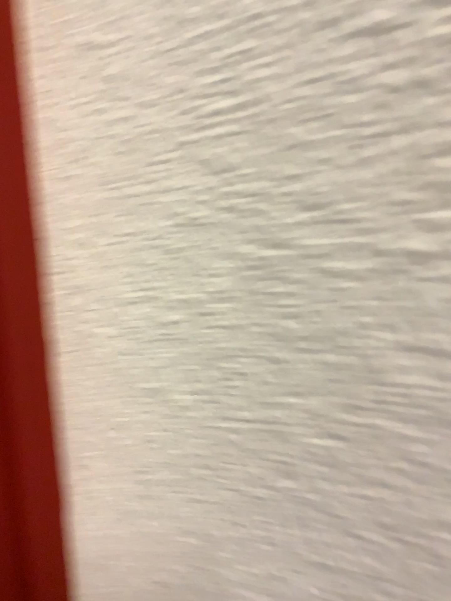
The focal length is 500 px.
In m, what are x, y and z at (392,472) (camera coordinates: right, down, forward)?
(0.06, 0.06, 0.17)

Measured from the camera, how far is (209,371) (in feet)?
0.73

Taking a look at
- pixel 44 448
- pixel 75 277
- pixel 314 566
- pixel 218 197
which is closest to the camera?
pixel 314 566

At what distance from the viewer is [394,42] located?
0.56 ft

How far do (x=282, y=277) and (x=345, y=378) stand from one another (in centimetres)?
5

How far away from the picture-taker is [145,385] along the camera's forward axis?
0.26 m

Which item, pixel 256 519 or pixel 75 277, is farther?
pixel 75 277

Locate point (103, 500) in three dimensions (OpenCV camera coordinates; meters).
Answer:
(-0.07, 0.13, 0.31)

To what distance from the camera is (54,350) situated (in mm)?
324

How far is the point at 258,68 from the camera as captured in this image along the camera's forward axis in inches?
7.7

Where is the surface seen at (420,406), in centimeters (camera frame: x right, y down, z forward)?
(7, 4, 17)

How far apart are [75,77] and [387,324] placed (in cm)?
20

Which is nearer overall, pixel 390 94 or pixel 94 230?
pixel 390 94

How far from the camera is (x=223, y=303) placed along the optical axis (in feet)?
0.71

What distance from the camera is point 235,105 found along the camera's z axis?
0.66 ft

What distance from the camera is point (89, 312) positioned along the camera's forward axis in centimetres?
28

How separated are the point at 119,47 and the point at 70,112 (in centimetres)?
4

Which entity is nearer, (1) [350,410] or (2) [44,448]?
(1) [350,410]

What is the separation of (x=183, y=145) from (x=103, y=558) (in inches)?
9.4

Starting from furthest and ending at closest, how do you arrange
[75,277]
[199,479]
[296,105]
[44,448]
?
[44,448] → [75,277] → [199,479] → [296,105]

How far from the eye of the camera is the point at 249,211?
0.68ft

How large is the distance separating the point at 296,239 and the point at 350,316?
0.13 ft

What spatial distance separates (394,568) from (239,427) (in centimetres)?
8
